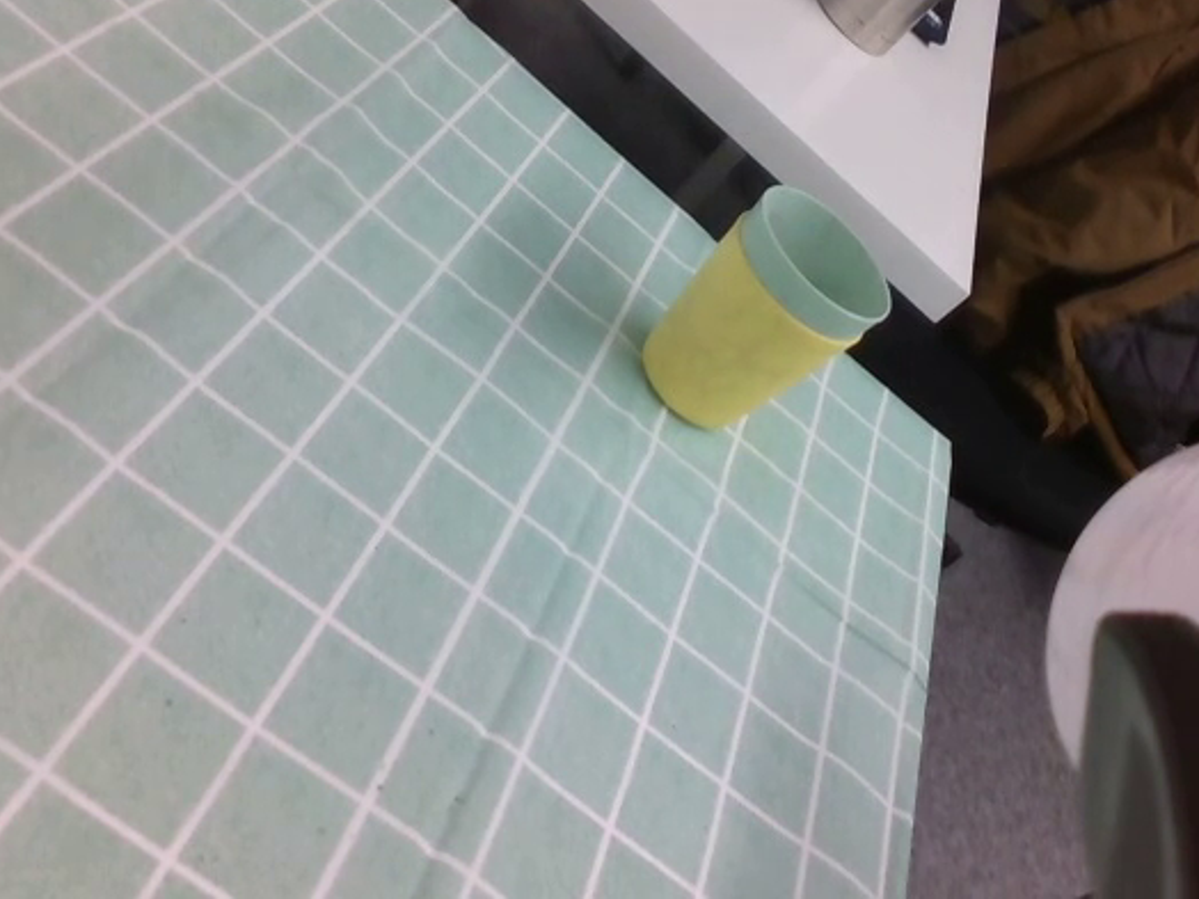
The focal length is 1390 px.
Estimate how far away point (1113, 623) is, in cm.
11.3
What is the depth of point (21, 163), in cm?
47.2
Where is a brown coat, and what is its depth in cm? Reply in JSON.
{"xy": [1172, 126], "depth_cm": 165.8}
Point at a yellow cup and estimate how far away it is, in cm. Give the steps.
Pixel: (726, 348)
Opposite edges: (684, 291), (782, 391)
Size in pixels = √((782 - 684)² + (391 - 291)²) = 140 px
True size ≈ 6.3 cm
Depth = focal length × true size / size in pixels = 1390 × 6.3 / 140 = 62.5 cm
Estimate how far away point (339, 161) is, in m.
0.59
